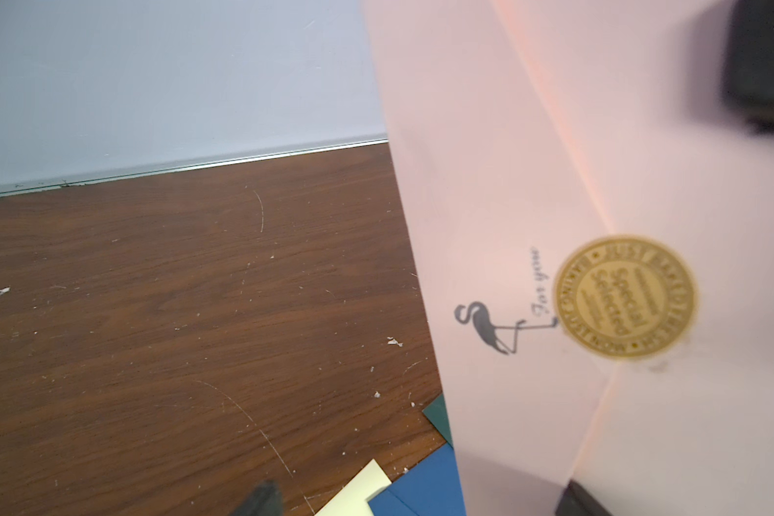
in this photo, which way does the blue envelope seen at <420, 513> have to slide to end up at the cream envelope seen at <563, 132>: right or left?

right

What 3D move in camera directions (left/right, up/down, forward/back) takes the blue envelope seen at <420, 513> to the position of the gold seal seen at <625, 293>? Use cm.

right: 4.1, then up: 15.3, then back: 18.1

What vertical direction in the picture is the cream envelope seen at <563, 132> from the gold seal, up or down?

up

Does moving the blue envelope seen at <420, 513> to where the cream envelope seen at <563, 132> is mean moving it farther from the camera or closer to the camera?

closer

